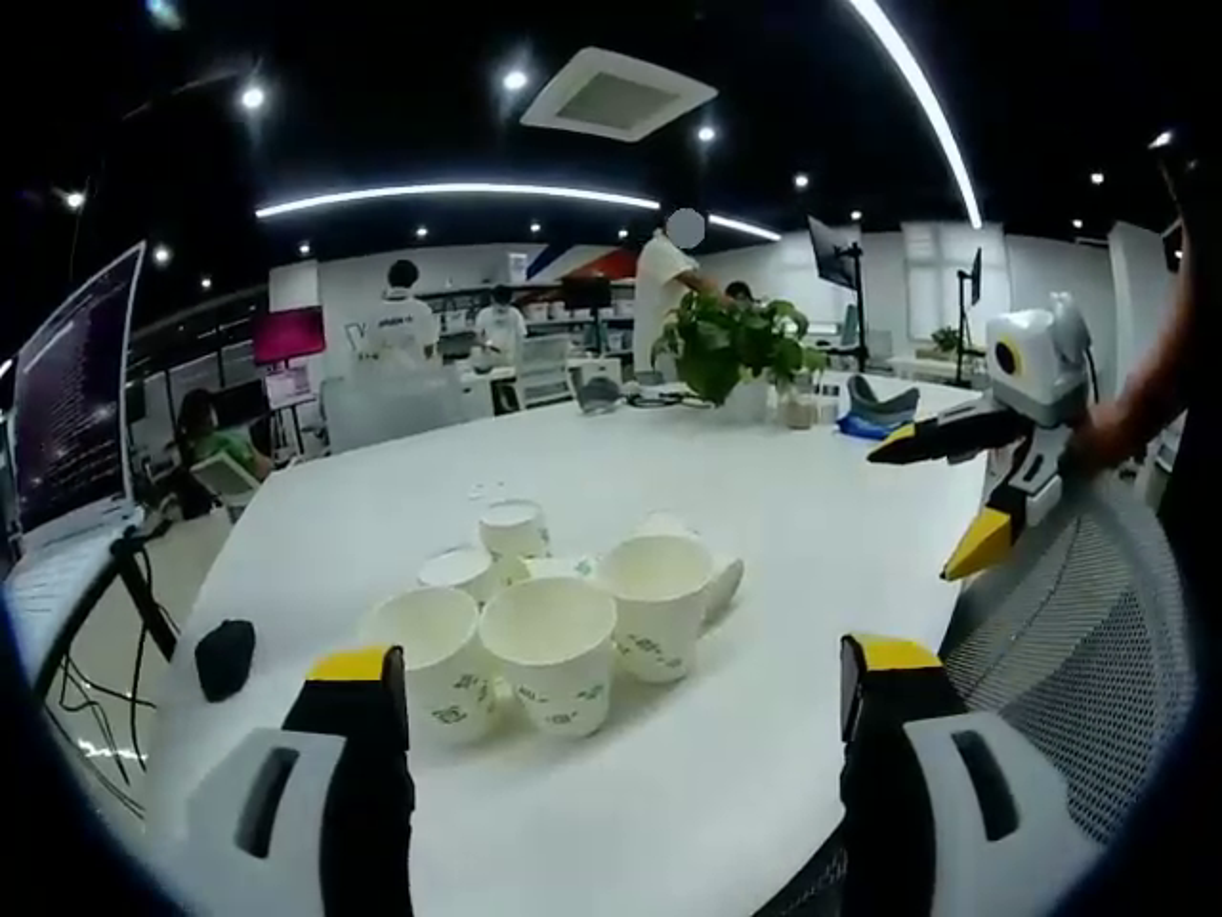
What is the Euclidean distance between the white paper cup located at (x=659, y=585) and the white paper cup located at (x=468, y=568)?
Around 124 millimetres
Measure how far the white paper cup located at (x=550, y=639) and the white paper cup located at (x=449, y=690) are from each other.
Around 71 millimetres
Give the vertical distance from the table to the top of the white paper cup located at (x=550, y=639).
Around 83 millimetres
